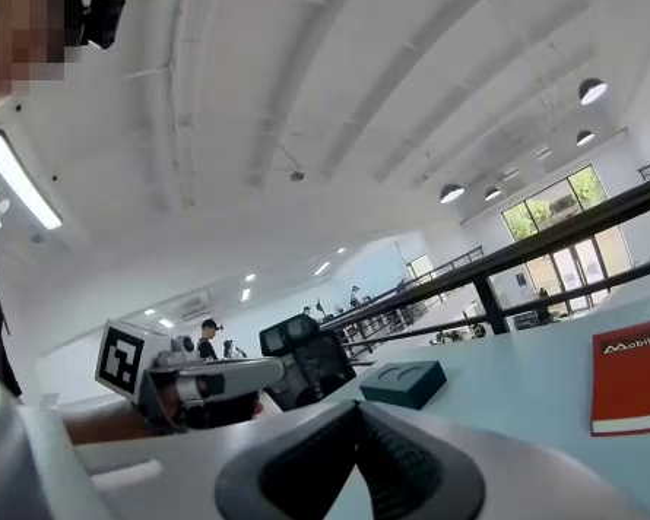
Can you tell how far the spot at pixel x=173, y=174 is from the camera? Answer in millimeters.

2517

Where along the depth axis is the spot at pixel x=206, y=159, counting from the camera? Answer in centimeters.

284.4

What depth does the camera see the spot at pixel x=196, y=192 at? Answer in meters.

3.089

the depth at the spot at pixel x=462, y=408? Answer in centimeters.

36.0

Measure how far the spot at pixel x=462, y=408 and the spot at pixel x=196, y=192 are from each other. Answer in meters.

3.756

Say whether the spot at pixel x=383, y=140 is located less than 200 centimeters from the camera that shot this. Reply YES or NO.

NO

